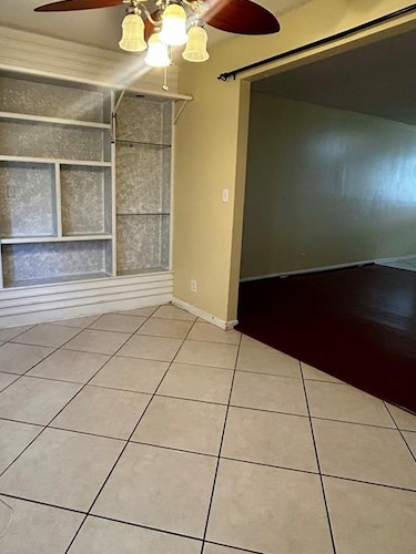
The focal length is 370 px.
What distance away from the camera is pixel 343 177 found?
5632 mm

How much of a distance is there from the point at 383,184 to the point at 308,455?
18.6 feet

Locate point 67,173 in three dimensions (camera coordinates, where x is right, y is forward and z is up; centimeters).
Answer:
(-126, 308, 92)

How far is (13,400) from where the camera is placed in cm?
197

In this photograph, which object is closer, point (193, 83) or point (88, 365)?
point (88, 365)

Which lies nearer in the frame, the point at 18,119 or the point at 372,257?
the point at 18,119

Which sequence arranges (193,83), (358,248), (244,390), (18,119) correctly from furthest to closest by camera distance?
1. (358,248)
2. (193,83)
3. (18,119)
4. (244,390)

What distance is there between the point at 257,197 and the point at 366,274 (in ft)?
7.30

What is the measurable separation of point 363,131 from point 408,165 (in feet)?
4.86

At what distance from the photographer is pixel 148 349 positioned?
8.92 ft

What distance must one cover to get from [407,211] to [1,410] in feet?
23.6

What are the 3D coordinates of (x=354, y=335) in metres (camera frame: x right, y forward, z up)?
(1.21, 3.23, -0.48)

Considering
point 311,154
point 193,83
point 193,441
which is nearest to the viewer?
point 193,441

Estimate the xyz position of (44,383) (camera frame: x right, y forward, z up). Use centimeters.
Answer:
(-100, 216, -65)

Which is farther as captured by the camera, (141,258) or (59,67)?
(141,258)

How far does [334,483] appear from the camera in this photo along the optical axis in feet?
5.17

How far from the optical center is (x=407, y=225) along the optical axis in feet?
23.2

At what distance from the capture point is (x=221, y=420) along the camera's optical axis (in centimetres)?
195

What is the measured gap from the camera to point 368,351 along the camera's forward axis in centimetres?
290

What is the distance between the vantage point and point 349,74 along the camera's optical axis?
12.2 ft

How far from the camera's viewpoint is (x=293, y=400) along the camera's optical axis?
218 cm

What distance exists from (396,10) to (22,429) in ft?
9.13

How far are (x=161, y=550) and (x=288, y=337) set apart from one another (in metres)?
2.06
